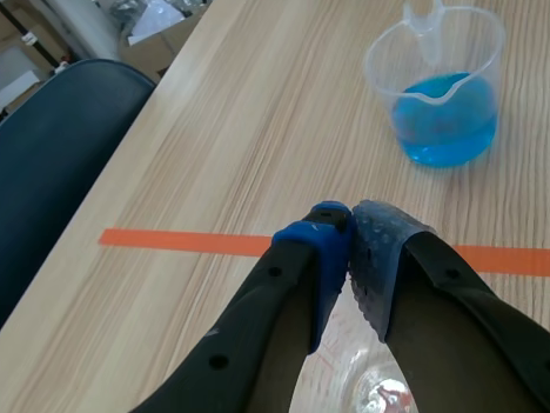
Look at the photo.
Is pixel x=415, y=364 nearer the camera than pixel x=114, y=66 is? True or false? True.
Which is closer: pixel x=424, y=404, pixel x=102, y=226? pixel x=424, y=404
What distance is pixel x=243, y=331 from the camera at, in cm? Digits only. 7.5
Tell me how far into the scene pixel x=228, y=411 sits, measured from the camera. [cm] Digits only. 6.0
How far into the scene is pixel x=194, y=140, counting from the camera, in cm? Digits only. 52.3
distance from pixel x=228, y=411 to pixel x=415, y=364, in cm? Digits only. 5.4
